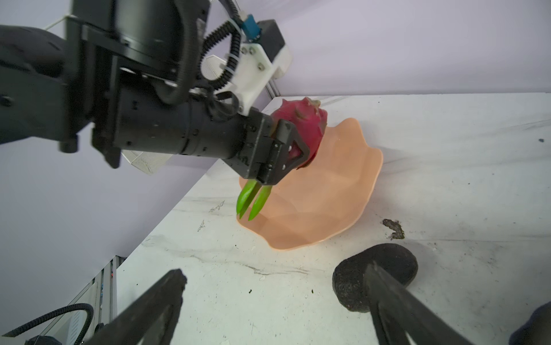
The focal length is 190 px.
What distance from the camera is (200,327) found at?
0.305m

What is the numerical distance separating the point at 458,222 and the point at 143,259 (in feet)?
2.066

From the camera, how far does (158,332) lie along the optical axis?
8.3 centimetres

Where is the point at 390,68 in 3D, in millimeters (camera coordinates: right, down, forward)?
(268, -210, 434)

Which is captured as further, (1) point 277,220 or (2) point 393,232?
(1) point 277,220

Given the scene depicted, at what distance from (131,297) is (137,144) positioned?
448mm

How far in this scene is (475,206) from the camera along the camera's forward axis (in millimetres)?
238

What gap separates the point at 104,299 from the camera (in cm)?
46.0

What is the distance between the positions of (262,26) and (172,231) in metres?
0.498

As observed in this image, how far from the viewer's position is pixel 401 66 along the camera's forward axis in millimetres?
416

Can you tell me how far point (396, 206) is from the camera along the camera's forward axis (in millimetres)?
282

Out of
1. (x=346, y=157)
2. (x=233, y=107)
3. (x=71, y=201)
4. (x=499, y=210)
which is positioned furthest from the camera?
(x=71, y=201)

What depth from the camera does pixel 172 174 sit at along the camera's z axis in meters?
0.600

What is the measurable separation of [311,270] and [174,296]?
0.232 metres

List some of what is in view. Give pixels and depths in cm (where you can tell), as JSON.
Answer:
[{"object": "dragon fruit", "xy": [298, 122]}, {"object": "fruit bowl", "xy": [328, 197], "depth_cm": 34.2}]

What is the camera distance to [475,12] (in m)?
0.297

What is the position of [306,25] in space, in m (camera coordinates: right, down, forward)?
(0.087, -0.337, 0.485)

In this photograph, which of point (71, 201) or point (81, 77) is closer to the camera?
point (81, 77)
